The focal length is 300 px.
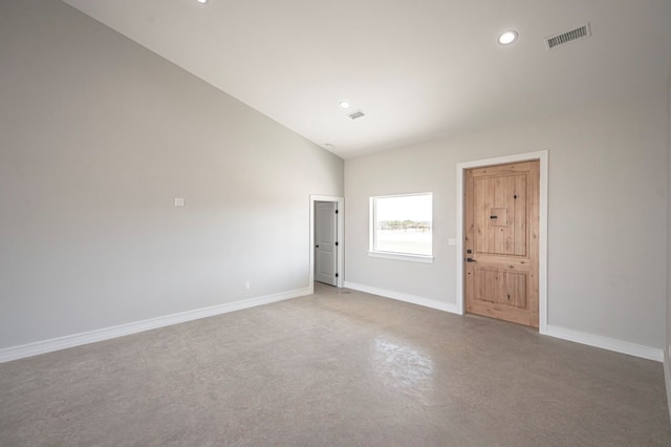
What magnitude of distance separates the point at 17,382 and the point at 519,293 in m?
5.69

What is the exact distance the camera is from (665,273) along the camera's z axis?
311cm

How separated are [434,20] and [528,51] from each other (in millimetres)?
979

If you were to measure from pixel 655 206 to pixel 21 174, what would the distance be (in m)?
6.79

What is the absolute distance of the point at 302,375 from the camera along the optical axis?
290 centimetres

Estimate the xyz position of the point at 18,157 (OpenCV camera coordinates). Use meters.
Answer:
(-3.45, -0.71, 3.30)

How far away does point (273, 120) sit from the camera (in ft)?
17.7

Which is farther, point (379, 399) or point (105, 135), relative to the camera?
point (105, 135)

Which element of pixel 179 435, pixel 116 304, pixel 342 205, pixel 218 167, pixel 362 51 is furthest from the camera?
pixel 342 205

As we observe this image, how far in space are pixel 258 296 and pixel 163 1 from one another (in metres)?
4.22

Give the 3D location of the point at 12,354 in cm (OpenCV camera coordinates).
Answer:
(-349, 141, 327)

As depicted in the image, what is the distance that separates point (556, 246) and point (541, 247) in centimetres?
15

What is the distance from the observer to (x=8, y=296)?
327 centimetres

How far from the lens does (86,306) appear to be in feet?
12.2

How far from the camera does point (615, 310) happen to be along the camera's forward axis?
3389 mm

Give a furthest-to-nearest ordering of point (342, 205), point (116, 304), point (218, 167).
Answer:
point (342, 205) > point (218, 167) > point (116, 304)

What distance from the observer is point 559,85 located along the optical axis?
328 cm

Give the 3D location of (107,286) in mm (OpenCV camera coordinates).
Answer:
(-2898, 806, 3855)

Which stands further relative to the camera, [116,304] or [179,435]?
[116,304]

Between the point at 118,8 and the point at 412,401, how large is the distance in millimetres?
5140

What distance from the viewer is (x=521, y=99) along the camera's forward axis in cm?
360

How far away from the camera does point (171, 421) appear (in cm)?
224

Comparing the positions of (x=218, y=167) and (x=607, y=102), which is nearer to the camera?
(x=607, y=102)
